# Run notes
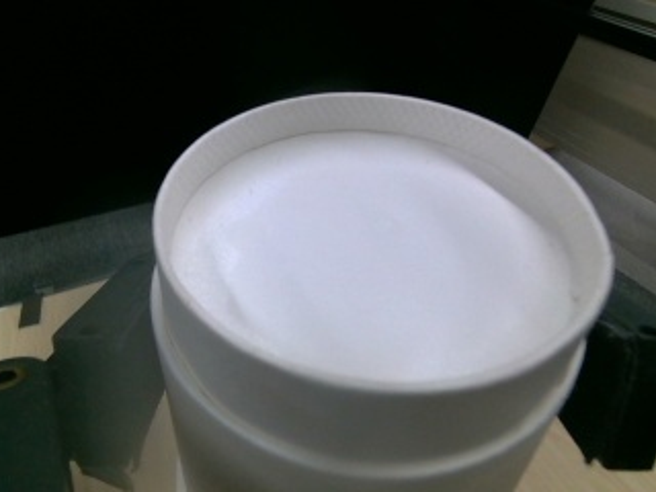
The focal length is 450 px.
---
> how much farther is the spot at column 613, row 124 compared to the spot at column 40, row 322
0.88 meters
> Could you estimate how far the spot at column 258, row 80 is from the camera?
0.91 meters
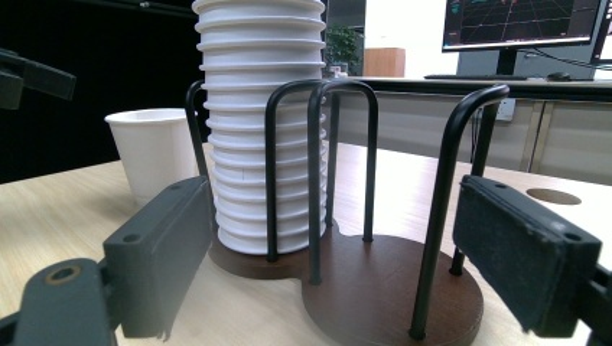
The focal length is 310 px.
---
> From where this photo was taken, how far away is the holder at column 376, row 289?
0.19 meters
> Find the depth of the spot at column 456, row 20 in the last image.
1.57 meters
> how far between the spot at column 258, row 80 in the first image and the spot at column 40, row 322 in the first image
0.64 meters
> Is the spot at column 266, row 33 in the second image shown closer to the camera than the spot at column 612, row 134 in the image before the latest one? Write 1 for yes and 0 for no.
1
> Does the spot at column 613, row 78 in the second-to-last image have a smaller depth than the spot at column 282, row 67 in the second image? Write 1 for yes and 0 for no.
0
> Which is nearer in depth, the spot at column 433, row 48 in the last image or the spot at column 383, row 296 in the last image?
the spot at column 383, row 296 in the last image
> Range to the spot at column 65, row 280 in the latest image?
0.06 meters
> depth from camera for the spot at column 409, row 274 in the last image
0.20 meters
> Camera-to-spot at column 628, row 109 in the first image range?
1.30 meters
